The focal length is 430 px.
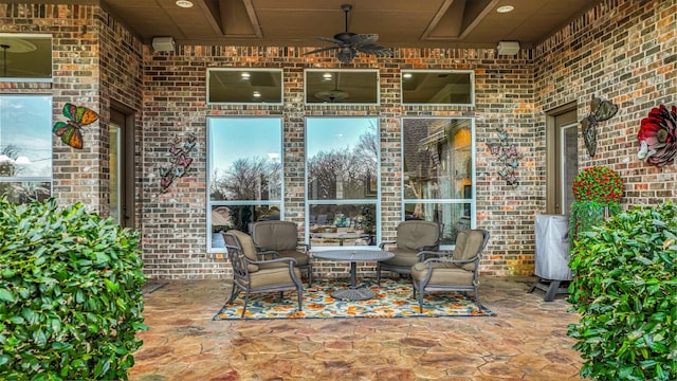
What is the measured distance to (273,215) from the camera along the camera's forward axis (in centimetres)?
684

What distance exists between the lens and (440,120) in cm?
702

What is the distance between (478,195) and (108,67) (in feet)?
18.7

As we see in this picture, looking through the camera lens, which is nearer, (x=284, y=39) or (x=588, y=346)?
(x=588, y=346)

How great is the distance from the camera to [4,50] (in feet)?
17.4

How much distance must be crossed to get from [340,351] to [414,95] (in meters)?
4.59

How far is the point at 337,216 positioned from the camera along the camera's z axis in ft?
22.7

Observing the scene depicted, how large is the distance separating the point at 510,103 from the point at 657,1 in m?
2.68

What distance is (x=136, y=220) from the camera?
652 centimetres

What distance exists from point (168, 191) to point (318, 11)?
3.54 meters

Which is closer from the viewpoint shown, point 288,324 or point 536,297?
point 288,324

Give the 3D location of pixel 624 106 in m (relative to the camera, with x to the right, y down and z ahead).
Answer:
(3.31, -0.97, 4.95)

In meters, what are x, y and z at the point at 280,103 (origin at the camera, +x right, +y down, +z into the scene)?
(-0.92, -1.39, 6.81)

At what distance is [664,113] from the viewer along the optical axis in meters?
4.27

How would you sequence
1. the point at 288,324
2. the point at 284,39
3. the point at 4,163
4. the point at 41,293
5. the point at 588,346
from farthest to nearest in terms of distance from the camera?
the point at 284,39, the point at 4,163, the point at 288,324, the point at 588,346, the point at 41,293

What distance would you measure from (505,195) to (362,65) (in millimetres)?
3138

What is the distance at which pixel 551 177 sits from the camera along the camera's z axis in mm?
6766

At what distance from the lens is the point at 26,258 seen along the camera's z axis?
1.64 m

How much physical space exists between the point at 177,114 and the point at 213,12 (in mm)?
1745

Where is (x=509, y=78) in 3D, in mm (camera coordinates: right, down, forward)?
(2812, -1837, 7051)

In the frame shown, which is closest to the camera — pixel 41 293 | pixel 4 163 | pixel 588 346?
pixel 41 293

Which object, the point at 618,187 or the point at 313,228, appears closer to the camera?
the point at 618,187

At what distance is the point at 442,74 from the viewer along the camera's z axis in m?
7.04
